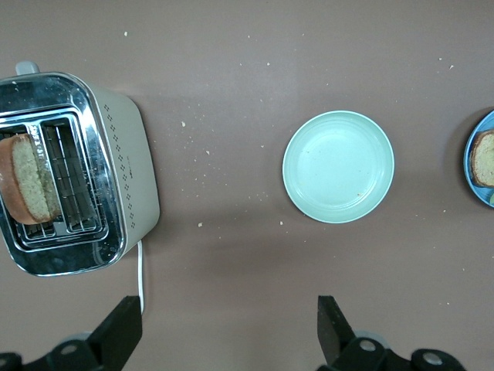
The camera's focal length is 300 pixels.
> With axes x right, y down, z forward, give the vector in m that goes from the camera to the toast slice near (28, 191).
(-0.247, 0.003, 0.331)
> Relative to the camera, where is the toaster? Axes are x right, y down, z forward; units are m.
(-0.195, -0.072, 0.352)
